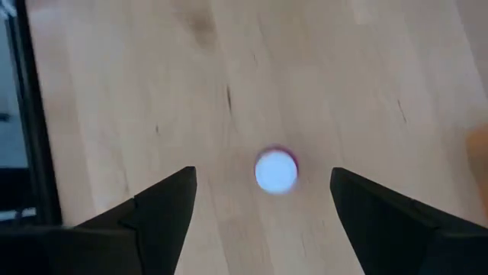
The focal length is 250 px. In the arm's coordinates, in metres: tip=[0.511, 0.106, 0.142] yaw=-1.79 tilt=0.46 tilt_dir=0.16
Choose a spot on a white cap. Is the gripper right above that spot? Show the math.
White cap: pixel (275, 169)
Where the gripper would land: (273, 170)
Error right in the image ≈ 0.002 m
Error up in the image ≈ 0.000 m
Image right, in the arm's axes = (cos(yaw), sin(yaw)) = (cos(-1.79), sin(-1.79)) = (-0.217, -0.976)
Image up, in the arm's axes = (-sin(yaw), cos(yaw)) = (0.976, -0.217)
Move = error right × image right + error up × image up = 0.002 × (-0.217, -0.976) + 0.000 × (0.976, -0.217) = (0.000, -0.002) m
Target = tip + move = (0.511, 0.106) + (0.000, -0.002) = (0.511, 0.104) m
Distance to move = √(0.000² + (-0.002)²) = 0.002 m
Lined up (within 0.02 m)? 0.002 < 0.02, so yes
